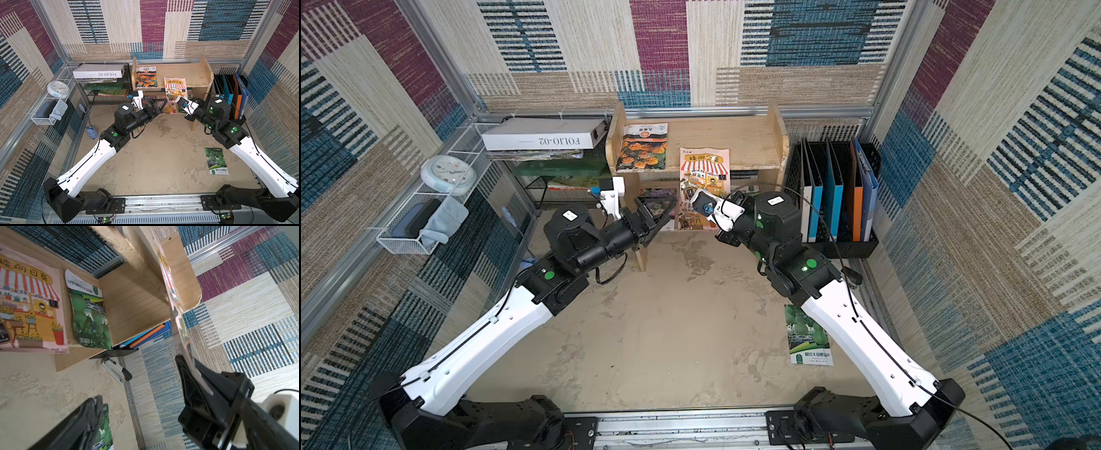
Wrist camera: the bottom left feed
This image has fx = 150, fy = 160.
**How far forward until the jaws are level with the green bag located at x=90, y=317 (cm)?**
25.1 centimetres

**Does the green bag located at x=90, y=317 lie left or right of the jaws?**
left

